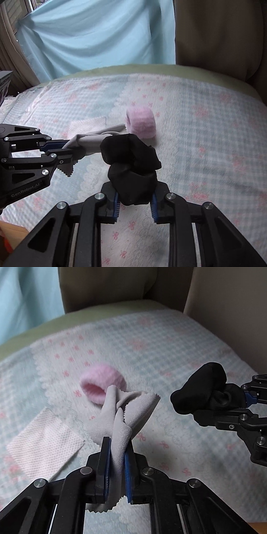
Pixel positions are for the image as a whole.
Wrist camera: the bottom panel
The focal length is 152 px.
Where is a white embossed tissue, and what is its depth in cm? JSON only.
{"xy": [46, 437], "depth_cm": 22.4}
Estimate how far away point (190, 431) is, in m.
0.241
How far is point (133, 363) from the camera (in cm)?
31.0
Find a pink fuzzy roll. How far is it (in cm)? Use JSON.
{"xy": [102, 383], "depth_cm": 22.0}
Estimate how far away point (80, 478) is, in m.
0.071
